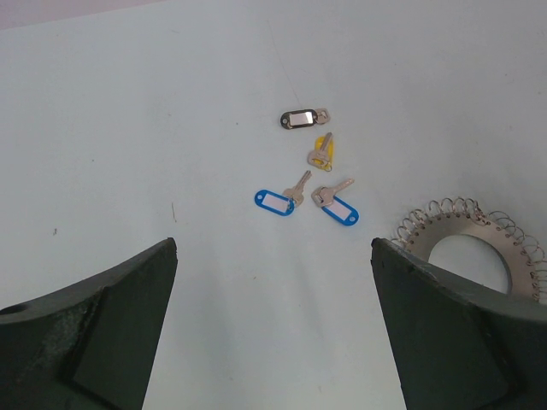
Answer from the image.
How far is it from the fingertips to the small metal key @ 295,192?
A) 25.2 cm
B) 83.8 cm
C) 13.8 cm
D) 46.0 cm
A
